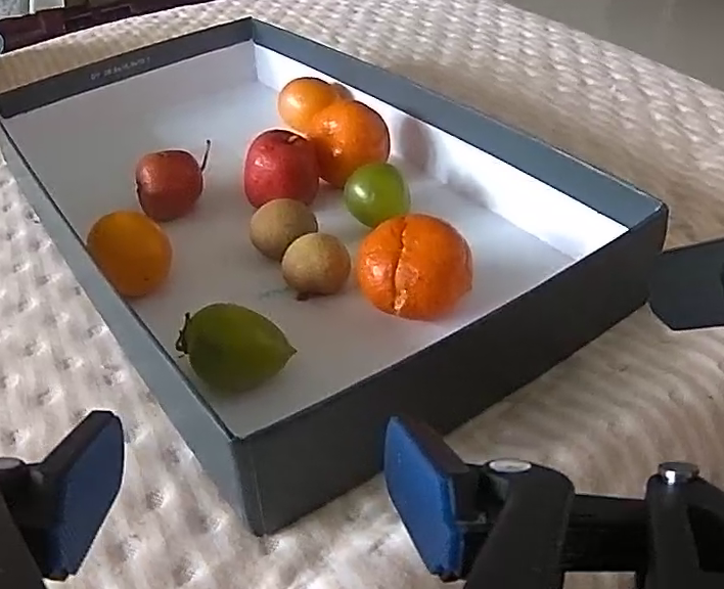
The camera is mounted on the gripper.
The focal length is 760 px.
From the viewpoint of this photo, pixel (x=19, y=478) is 9.8 centimeters away.
The range from the camera to pixel (x=68, y=63) is 53.4 centimeters.
In camera coordinates, pixel (x=700, y=210) has a depth of 33.4 centimeters.
